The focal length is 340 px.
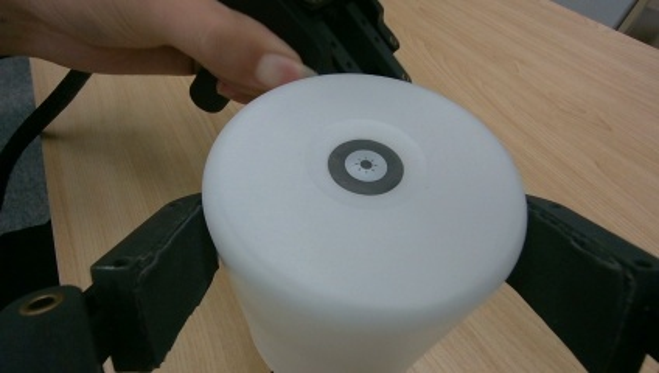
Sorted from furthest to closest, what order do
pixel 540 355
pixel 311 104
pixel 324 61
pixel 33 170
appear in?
pixel 33 170, pixel 540 355, pixel 324 61, pixel 311 104

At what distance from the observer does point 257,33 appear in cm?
12.2

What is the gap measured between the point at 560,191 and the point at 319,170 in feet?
0.776

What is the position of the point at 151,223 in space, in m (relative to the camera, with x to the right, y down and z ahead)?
(-0.039, 0.008, 0.074)

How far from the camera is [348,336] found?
0.063 m

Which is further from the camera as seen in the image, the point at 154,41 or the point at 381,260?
the point at 154,41

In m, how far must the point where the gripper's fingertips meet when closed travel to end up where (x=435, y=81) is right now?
0.252

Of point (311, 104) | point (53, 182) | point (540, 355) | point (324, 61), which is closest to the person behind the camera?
point (311, 104)

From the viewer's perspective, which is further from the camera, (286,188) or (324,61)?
(324,61)

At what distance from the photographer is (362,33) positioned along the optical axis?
0.157 metres

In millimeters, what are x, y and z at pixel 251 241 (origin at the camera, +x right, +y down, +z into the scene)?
(-15, 11, 66)

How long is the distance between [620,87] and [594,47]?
0.257 feet

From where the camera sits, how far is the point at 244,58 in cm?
12.3

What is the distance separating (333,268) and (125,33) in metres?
0.137

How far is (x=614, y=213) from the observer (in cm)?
23.1

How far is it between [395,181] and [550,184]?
0.225m

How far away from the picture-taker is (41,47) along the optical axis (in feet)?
0.538

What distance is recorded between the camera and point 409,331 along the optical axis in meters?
0.061

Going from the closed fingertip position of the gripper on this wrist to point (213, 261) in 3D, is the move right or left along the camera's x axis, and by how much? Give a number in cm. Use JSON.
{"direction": "left", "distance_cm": 3.8}

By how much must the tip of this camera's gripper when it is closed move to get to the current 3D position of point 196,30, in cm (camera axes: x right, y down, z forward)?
(-5.6, -6.4, 0.7)

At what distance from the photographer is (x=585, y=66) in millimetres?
349

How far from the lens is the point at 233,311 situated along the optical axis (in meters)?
0.179

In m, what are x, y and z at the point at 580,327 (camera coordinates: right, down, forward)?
(0.052, 0.029, 0.069)

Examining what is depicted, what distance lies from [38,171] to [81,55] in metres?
1.184

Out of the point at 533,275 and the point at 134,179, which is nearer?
the point at 533,275

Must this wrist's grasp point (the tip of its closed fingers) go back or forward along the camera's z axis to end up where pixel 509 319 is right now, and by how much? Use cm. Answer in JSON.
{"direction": "forward", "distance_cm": 7.0}

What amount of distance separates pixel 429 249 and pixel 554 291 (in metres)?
0.033
